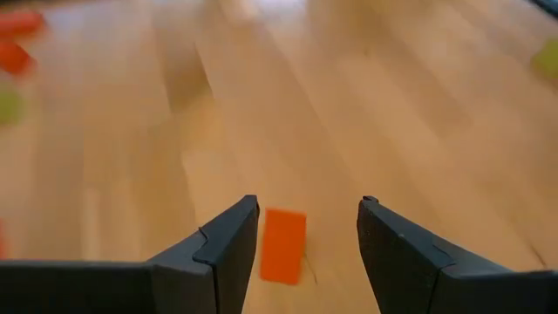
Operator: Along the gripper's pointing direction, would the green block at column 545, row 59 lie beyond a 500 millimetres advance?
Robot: nope
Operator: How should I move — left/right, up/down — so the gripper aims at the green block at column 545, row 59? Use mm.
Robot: 279 millimetres to the right and 54 millimetres up
